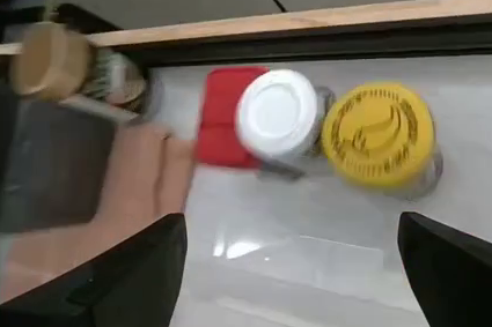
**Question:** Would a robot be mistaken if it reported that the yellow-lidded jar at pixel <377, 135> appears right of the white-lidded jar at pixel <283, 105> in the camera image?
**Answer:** no

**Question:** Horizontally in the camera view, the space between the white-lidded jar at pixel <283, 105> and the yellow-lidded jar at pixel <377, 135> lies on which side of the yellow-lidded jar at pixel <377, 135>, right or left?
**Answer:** left

